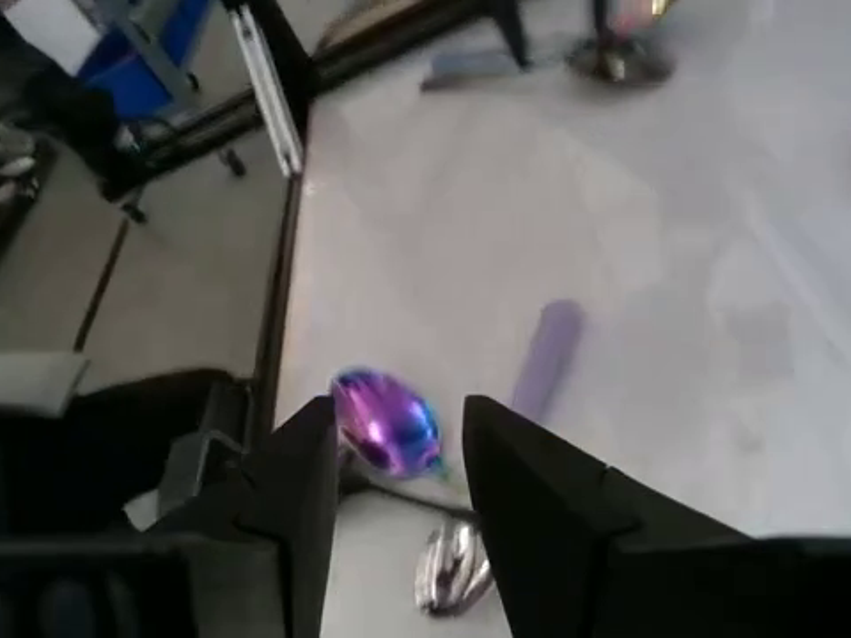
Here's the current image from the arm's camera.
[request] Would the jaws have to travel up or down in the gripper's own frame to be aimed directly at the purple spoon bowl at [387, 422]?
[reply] Go down.
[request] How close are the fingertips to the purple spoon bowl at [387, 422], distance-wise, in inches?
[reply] Something like 6.0 inches.
